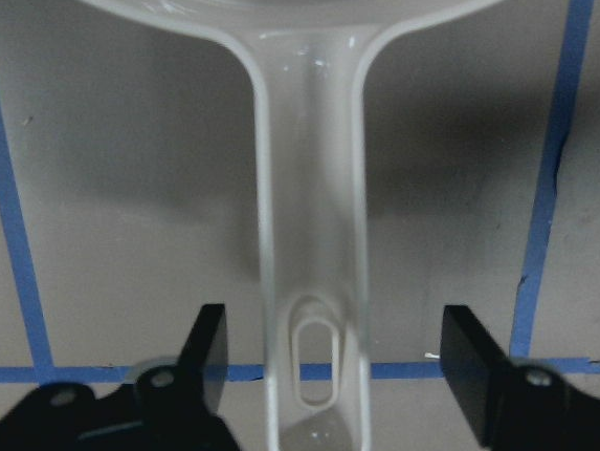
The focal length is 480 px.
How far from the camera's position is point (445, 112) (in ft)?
0.677

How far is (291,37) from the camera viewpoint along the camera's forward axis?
0.594 ft

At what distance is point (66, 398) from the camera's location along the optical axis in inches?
3.81

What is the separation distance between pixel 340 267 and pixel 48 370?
0.156 meters

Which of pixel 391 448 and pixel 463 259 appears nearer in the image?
pixel 463 259

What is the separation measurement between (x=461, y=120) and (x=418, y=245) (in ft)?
0.190

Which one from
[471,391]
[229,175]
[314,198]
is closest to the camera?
[471,391]

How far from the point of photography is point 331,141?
0.610 ft

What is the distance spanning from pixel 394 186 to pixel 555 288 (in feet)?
0.305

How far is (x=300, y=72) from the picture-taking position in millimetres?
183

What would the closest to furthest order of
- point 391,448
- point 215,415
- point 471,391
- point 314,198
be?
point 215,415
point 471,391
point 314,198
point 391,448

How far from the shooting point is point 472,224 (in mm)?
219

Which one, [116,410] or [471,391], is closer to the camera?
[116,410]

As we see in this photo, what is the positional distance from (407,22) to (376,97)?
0.031 meters

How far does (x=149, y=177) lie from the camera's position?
0.690ft

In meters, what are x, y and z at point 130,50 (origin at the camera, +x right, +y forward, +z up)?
(-0.069, 0.197, 0.071)

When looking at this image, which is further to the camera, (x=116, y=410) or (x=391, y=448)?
(x=391, y=448)

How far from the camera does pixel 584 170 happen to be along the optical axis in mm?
215

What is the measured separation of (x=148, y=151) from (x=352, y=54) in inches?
3.72

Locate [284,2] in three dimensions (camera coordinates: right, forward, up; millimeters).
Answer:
(-6, 188, 87)

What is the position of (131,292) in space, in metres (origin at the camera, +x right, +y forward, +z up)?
(-0.078, 0.223, -0.031)

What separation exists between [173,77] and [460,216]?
13.8 cm

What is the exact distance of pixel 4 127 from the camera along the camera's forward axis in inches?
8.00
